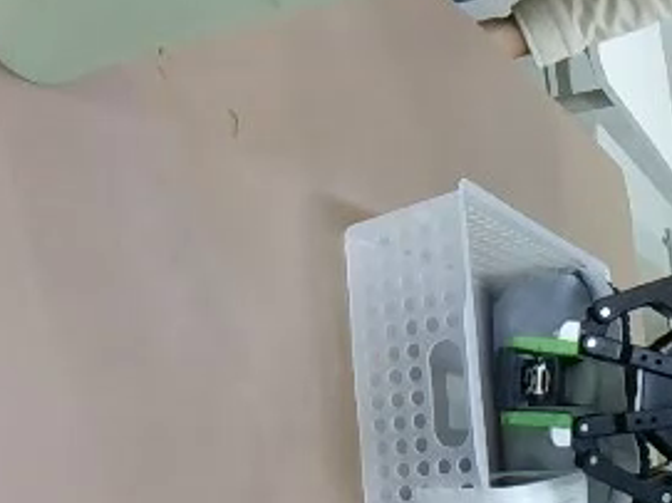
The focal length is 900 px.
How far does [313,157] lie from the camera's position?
0.47 m

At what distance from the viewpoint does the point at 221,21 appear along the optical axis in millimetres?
273

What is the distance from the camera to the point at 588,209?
3.047 ft

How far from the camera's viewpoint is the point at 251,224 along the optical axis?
41.8 centimetres

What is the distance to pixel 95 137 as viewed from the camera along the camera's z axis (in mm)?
339

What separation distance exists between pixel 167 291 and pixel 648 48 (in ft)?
4.46

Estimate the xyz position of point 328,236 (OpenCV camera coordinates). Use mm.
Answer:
(-4, -8, 476)

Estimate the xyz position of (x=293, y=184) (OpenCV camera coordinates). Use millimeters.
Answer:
(-22, -34, 455)

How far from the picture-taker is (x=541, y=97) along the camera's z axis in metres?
0.85

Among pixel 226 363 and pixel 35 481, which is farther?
pixel 226 363

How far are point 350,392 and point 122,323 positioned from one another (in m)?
0.16

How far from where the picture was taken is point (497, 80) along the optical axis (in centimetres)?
74.7

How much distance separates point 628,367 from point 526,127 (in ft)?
1.17

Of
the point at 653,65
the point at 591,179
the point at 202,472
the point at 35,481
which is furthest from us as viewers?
the point at 653,65

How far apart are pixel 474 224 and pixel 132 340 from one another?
224 mm

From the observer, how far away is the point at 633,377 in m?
0.47

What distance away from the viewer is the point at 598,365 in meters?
0.48

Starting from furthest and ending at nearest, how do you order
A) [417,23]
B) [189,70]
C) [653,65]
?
[653,65] > [417,23] > [189,70]

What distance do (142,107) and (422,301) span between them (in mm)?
171

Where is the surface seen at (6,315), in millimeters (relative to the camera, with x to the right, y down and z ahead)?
(-111, 19, 289)

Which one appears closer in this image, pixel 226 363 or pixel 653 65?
pixel 226 363

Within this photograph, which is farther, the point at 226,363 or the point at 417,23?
the point at 417,23

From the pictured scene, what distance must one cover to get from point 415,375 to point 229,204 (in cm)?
12.7
